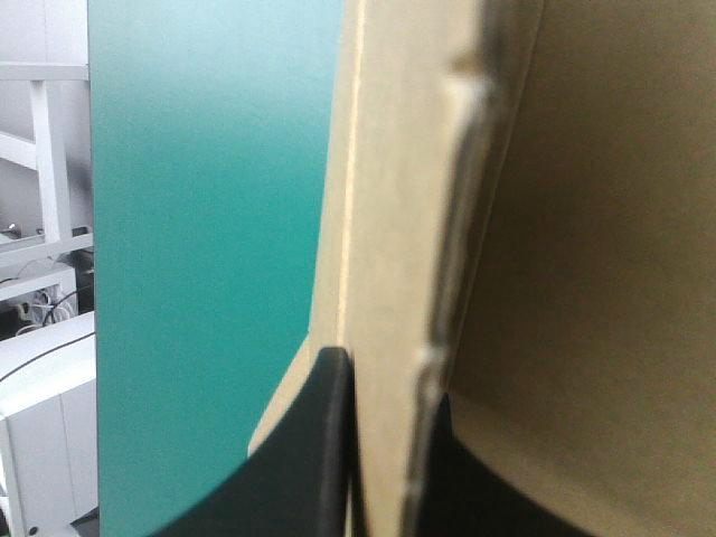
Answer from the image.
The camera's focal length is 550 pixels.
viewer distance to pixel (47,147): 163.0cm.
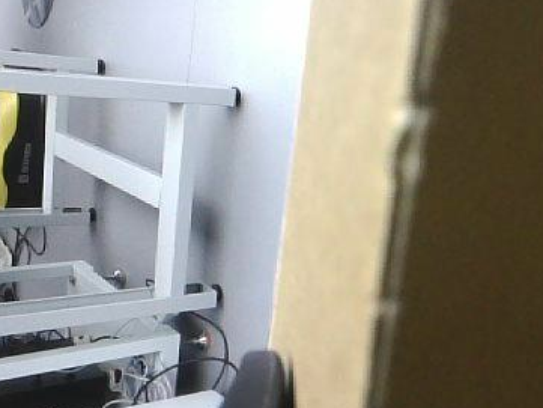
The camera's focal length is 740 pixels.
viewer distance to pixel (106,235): 254.4cm.
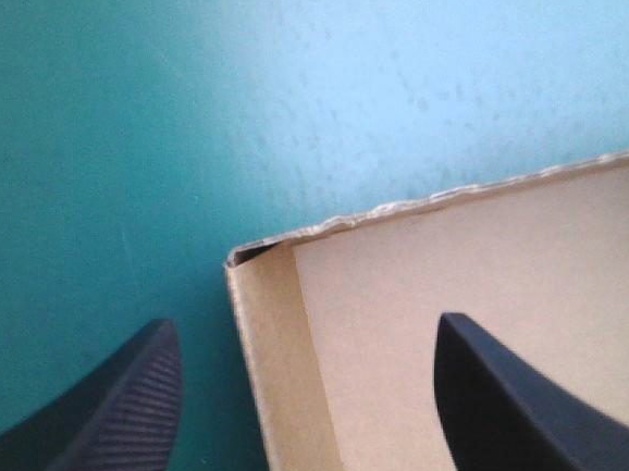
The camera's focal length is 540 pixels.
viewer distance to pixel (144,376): 9.5cm.
